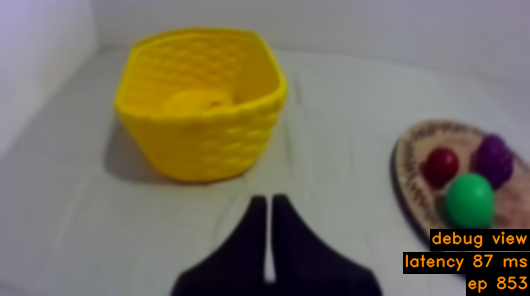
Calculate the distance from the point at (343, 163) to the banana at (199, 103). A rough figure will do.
~253 mm.
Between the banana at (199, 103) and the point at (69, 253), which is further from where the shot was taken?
The banana at (199, 103).
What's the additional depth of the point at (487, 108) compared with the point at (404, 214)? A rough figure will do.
~216 mm.
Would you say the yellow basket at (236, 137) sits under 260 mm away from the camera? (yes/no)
No.
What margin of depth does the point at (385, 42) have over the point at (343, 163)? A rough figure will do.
~230 mm.
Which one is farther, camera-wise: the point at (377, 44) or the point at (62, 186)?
The point at (377, 44).
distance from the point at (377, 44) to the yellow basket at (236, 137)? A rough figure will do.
~500 mm.
